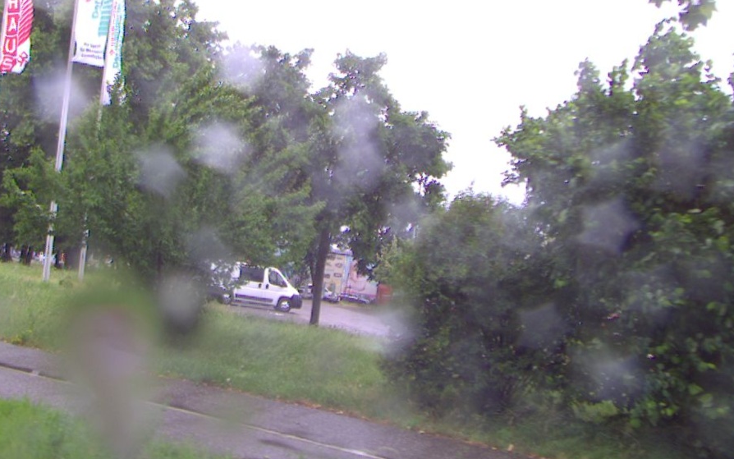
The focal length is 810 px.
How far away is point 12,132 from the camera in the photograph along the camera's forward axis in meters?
44.6

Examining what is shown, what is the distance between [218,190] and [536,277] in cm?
578

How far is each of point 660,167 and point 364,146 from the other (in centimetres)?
1052

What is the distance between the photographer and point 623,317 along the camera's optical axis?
382 inches

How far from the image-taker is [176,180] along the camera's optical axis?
1207 cm

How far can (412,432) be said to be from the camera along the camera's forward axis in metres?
9.19

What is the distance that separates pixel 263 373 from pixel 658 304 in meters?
5.64

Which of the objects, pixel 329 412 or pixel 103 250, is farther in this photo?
pixel 103 250

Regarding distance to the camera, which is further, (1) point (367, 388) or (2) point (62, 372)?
(1) point (367, 388)

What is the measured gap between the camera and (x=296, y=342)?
1495 centimetres

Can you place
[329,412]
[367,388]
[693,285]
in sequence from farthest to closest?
[367,388] > [329,412] > [693,285]

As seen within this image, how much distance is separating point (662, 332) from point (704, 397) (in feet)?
2.67

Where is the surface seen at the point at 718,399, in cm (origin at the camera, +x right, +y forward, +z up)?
(361, 875, -171)

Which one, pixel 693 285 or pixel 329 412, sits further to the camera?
pixel 329 412

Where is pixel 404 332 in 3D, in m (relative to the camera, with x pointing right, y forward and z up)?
(0.50, 11.47, -1.40)

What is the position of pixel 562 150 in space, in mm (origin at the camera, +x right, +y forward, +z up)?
(2279, 10050, 870)

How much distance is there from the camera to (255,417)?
346 inches

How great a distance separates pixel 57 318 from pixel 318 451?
10287mm

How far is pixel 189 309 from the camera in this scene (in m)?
14.0

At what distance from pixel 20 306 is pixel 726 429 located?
45.2ft

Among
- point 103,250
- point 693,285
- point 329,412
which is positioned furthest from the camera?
point 103,250

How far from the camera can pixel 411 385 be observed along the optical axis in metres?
10.7

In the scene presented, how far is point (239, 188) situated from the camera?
13.9m
